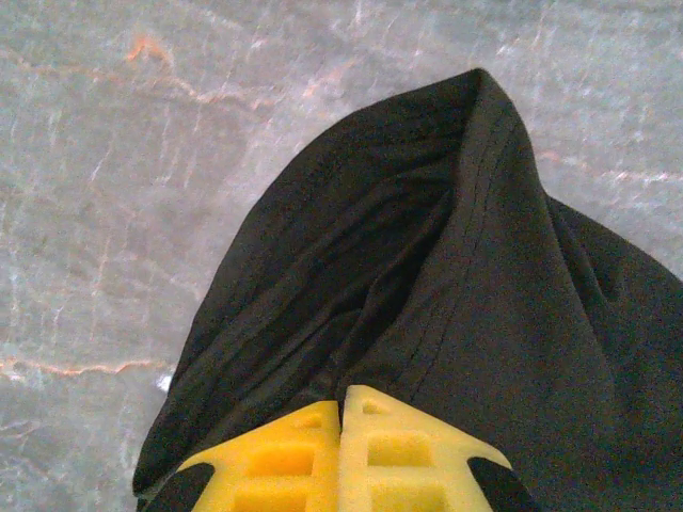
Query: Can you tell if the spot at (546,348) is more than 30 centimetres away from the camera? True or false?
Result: false
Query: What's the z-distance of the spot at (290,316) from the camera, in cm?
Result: 17 centimetres
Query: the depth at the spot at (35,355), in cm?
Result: 18 centimetres
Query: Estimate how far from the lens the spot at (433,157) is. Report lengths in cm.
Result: 16 centimetres
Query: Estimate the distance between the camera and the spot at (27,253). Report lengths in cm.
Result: 18 centimetres
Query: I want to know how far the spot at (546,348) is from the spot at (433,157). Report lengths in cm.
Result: 8 centimetres
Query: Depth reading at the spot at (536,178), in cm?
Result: 16 centimetres
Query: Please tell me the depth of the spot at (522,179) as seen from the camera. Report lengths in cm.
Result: 16 centimetres
